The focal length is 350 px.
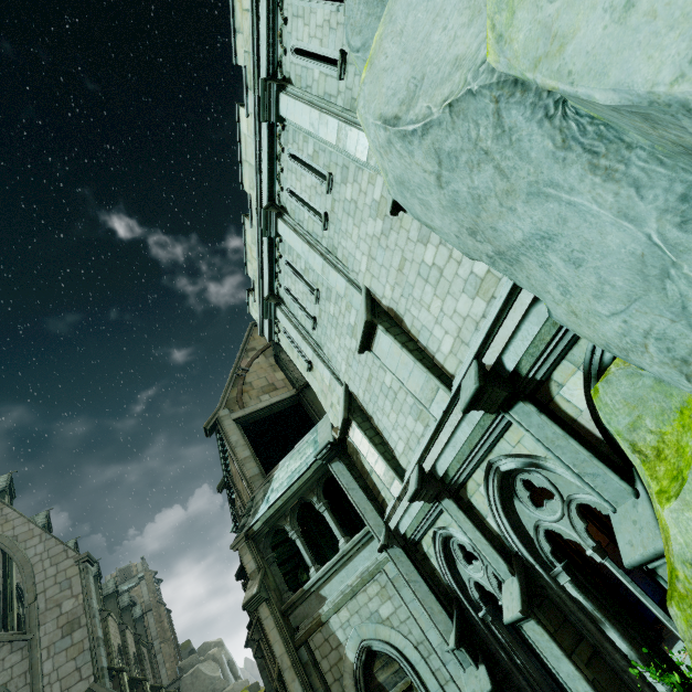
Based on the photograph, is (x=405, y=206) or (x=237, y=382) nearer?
(x=405, y=206)

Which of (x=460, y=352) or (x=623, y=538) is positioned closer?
(x=623, y=538)

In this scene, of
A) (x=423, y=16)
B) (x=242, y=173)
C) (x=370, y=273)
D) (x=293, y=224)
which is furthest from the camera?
(x=242, y=173)

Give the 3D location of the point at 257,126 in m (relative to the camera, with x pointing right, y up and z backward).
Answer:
(-2.52, 6.26, -10.02)

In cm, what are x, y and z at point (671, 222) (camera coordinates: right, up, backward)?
(214, 81, -233)

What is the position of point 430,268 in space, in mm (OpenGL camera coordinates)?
(1508, 1374, -6287)

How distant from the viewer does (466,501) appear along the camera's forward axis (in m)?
7.31

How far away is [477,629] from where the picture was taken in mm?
8337

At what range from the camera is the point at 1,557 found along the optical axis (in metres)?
20.2

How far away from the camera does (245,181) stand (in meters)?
12.2

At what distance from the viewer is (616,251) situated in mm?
2774

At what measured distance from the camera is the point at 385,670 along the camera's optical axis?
9.21 m

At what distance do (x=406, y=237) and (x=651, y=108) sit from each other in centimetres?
537

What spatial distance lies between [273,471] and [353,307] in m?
8.39

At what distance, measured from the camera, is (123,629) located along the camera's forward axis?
36.5 m

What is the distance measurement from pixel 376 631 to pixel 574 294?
33.4 feet

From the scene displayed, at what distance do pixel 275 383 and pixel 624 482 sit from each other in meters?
16.0

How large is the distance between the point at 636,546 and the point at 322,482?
9260 mm

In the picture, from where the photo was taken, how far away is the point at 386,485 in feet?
30.1

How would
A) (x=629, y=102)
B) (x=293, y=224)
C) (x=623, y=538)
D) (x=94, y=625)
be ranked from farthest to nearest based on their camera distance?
(x=94, y=625)
(x=293, y=224)
(x=623, y=538)
(x=629, y=102)

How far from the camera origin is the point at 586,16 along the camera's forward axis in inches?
56.1

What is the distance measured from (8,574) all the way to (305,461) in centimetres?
2090

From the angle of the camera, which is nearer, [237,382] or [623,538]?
[623,538]
